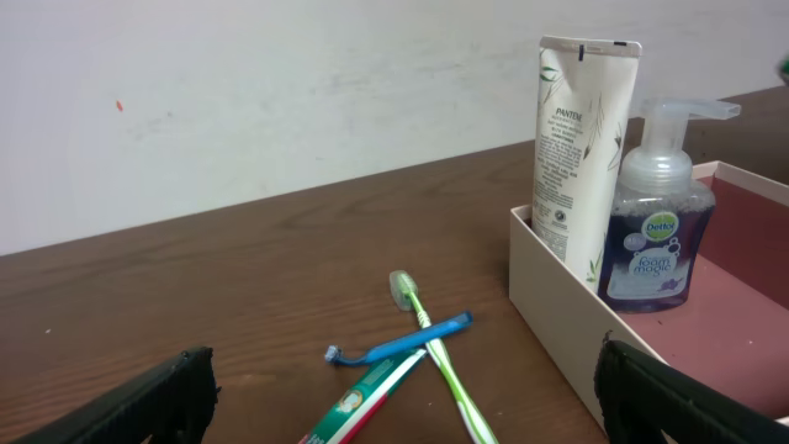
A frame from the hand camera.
Input: How much left-right adjustment before the fingers are lined up with the tube seen at (587, 67)?
Output: Something like 10.7 cm to the right.
Input: how much further does the gripper need to advance to be level with the tube seen at (587, 67)
Output: Approximately 16.9 cm.
Input: What left-right shift would put the TCP in line with the toothbrush seen at (414, 339)?
Output: 1.3 cm to the right.
Input: How far ahead, along the approach direction, is the bottle seen at (663, 202) from the gripper fingers?
Output: Something like 18.1 cm.
Input: Give the vertical distance between the gripper's pointing direction and the tube seen at (587, 67) in the hand-mounted camera view.
Output: I'd say 5.3 cm up.
Input: How far left or right should I steer the arm to line up with the bottle seen at (663, 202)?
Output: About 18.3 cm to the right, I think.
Input: Estimate how much forward motion is left before the fingertips draw even with the toothbrush seen at (414, 339).
Output: 17.0 cm more.
